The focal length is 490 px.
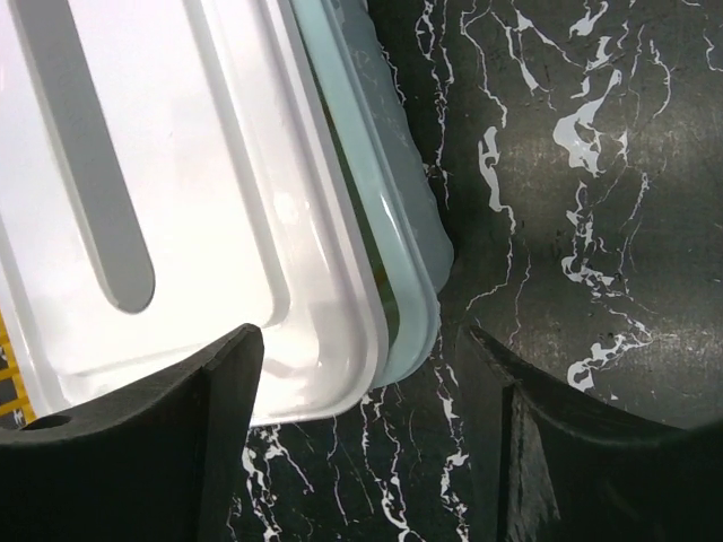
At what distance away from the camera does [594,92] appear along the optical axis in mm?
274

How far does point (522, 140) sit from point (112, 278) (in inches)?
9.44

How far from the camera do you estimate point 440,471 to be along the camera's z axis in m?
0.359

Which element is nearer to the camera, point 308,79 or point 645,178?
point 308,79

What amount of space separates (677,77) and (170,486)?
0.988 ft

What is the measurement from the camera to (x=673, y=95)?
0.847ft

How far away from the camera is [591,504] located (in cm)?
5.7

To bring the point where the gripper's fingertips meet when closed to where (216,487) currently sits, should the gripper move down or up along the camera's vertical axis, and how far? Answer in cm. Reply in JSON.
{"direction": "down", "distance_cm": 2.9}

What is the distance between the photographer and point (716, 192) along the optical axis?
10.13 inches

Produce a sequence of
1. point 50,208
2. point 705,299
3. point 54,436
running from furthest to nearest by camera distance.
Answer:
point 705,299
point 50,208
point 54,436

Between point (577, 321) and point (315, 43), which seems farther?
point (577, 321)

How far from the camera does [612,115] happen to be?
0.893 ft

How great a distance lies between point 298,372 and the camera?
20.1 cm

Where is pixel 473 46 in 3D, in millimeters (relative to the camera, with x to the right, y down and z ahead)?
(69, -137, 297)

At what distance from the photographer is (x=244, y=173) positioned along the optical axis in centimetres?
19.2

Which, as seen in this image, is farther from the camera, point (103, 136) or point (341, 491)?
point (341, 491)

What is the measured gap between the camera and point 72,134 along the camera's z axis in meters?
0.231

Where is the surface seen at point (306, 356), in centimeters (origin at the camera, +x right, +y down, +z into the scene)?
(-2.2, 3.4, 19.9)

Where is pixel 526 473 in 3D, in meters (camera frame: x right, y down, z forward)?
(0.027, 0.034, 0.079)

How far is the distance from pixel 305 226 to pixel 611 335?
0.212 m

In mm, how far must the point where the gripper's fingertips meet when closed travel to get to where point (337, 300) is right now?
39

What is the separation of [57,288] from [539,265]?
0.271 metres

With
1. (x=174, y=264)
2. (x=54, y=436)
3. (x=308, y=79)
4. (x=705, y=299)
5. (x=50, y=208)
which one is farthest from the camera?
(x=705, y=299)

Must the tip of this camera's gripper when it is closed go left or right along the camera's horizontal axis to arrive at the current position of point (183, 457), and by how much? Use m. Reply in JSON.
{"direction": "left", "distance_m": 0.031}

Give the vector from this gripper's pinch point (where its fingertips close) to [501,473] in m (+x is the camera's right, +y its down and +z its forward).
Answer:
(0.029, 0.021, -0.054)

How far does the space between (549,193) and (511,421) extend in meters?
0.236

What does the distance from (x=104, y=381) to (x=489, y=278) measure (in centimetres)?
23.0
